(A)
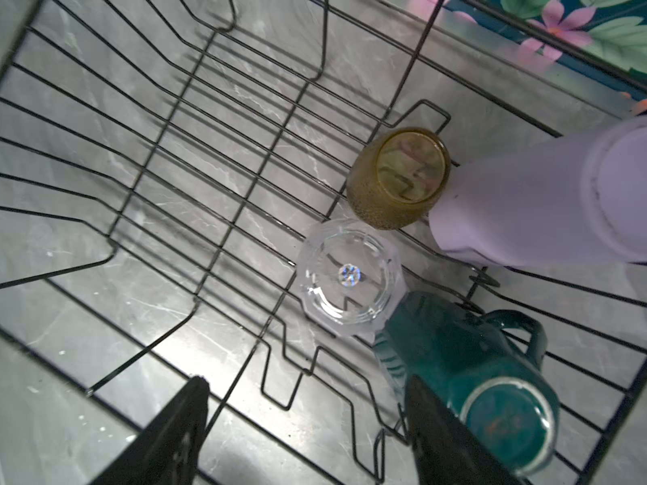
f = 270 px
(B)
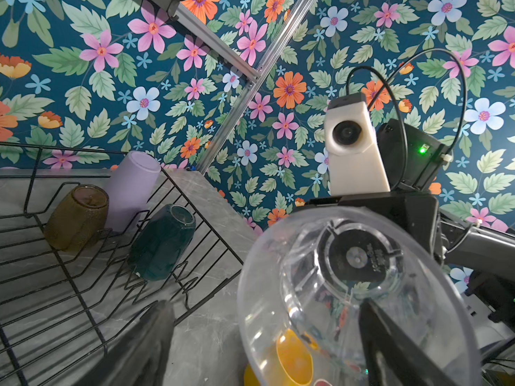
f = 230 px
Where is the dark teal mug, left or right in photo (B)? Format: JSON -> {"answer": "left"}
